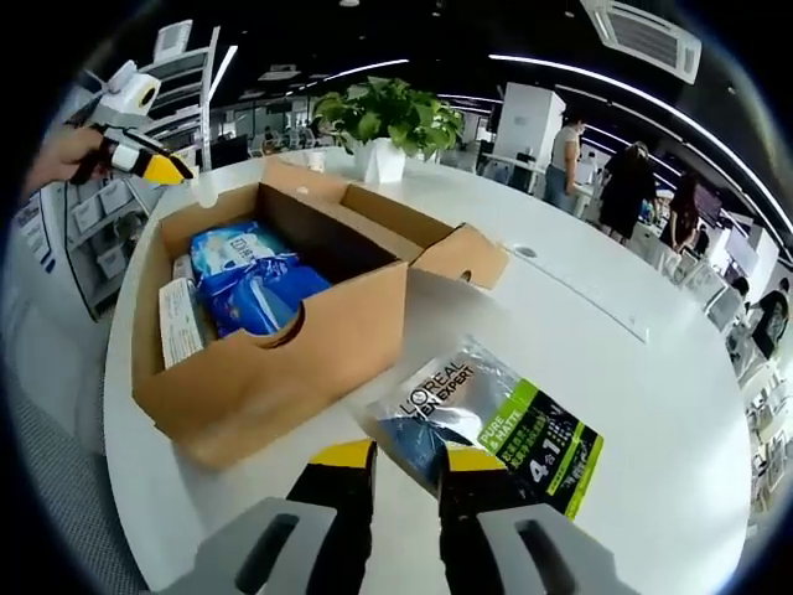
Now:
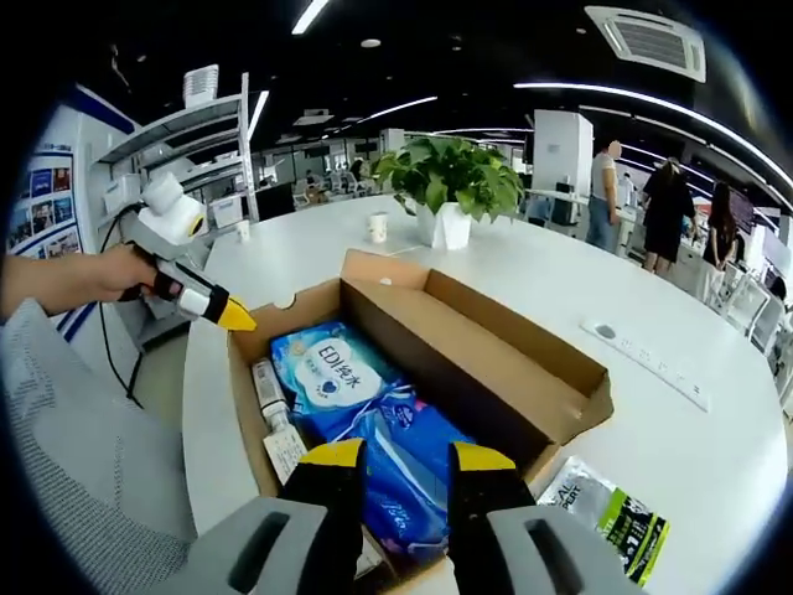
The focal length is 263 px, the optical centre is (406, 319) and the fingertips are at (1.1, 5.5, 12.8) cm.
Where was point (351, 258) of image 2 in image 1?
[271, 166]
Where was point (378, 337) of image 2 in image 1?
[284, 230]
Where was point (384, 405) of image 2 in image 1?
[263, 261]
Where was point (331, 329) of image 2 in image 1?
[246, 228]
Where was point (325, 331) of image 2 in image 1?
[240, 230]
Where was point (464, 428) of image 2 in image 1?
[333, 281]
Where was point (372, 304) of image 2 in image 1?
[277, 193]
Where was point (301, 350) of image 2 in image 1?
[217, 244]
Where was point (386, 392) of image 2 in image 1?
[273, 258]
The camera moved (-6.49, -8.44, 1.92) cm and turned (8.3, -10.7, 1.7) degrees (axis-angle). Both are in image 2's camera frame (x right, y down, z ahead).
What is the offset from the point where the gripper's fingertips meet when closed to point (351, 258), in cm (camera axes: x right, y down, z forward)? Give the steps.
Match in image 1: (271, 166)
Lens distortion: too large to triangulate
Depth ~ 32.2 cm
Right of the camera ~ -7.0 cm
Down from the camera ~ -7.7 cm
From the fingertips = (right, down, depth) - fingertips = (-7.0, -7.7, 32.2) - (1.1, 5.5, 12.8) = (-8.1, -13.2, 19.4) cm
Between the fingers? no
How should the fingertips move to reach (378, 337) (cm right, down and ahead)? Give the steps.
Match in image 1: (284, 230)
Lens distortion: too large to triangulate
Depth ~ 27.4 cm
Right of the camera = (x - centre x) * depth / focal length = (378 - 406) * 27.4 / 263 = -2.9 cm
Down from the camera = (y - centre y) * depth / focal length = (337 - 319) * 27.4 / 263 = 1.9 cm
From the fingertips = (right, down, depth) - fingertips = (-2.9, 1.9, 27.4) - (1.1, 5.5, 12.8) = (-4.0, -3.6, 14.6) cm
Between the fingers? no
